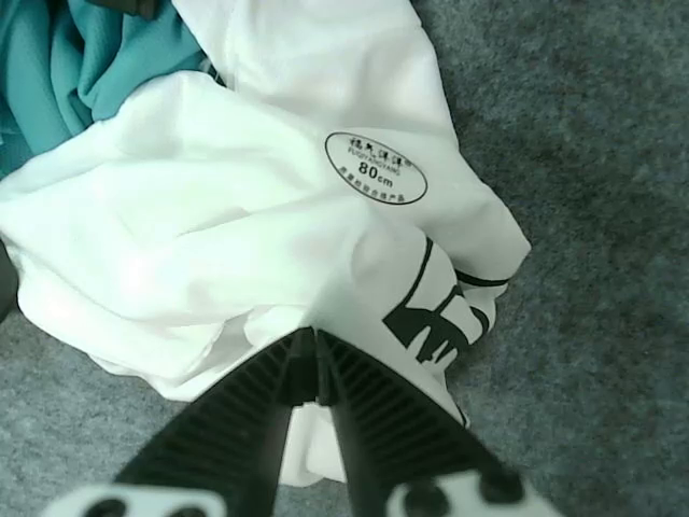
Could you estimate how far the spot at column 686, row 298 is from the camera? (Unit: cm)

approximately 20.8 cm

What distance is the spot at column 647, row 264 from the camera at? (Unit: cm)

approximately 20.4 cm

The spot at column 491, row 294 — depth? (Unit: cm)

approximately 17.7 cm

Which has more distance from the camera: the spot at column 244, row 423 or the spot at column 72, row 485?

the spot at column 72, row 485

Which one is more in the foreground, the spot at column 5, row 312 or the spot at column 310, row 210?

the spot at column 310, row 210

